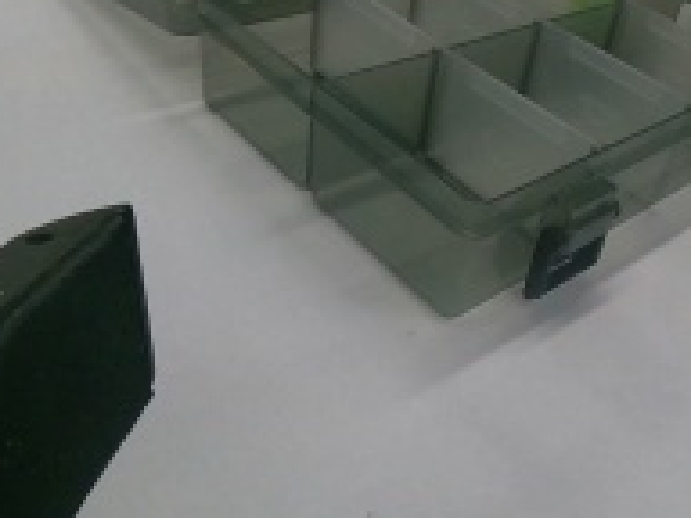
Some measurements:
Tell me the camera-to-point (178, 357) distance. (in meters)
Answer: approx. 0.195 meters
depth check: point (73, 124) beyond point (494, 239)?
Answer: yes
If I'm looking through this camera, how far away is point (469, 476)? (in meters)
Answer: approx. 0.176 meters
